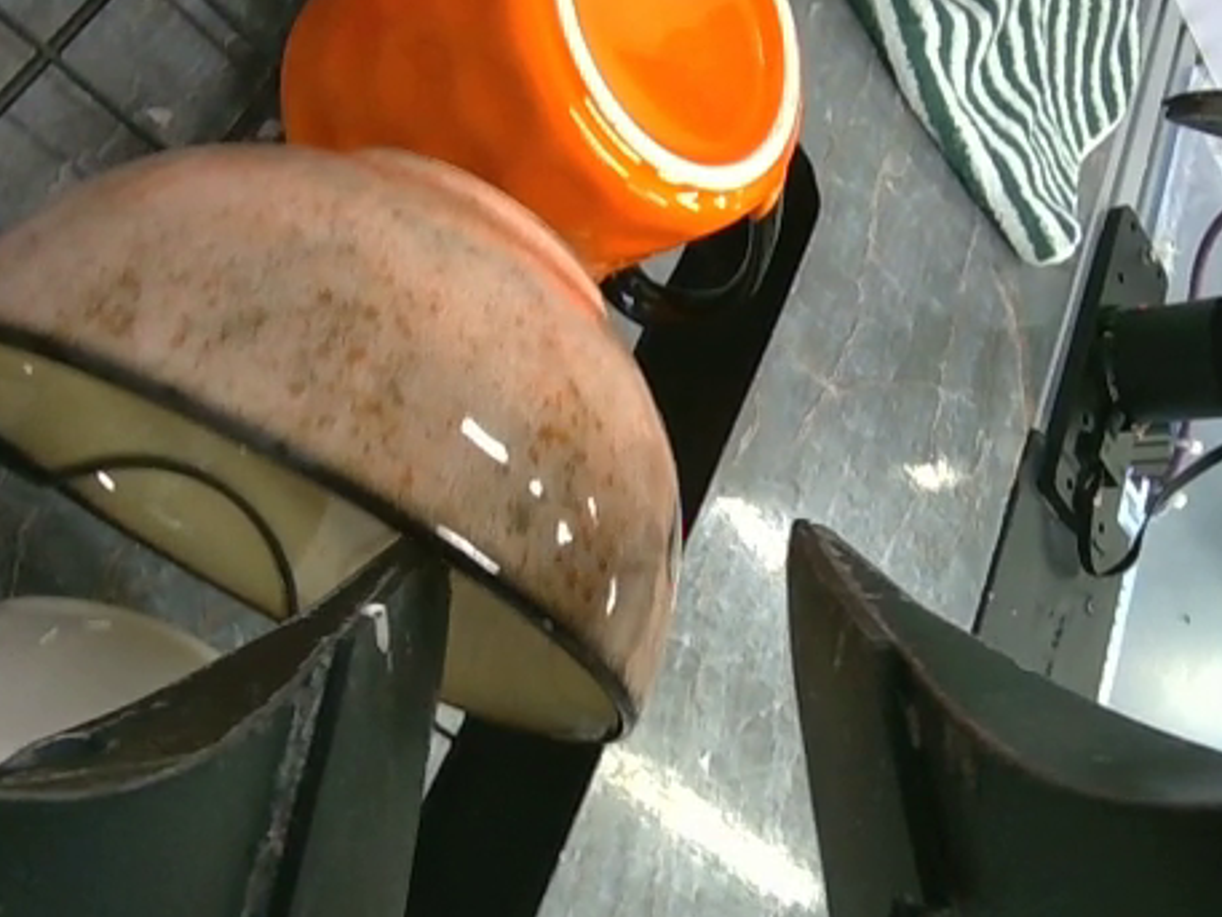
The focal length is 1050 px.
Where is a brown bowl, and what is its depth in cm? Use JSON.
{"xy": [287, 359], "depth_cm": 12.1}
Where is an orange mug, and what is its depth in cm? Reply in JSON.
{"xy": [573, 36], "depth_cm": 18.2}
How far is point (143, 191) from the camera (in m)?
0.138
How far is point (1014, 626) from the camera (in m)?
0.486
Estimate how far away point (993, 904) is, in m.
0.061
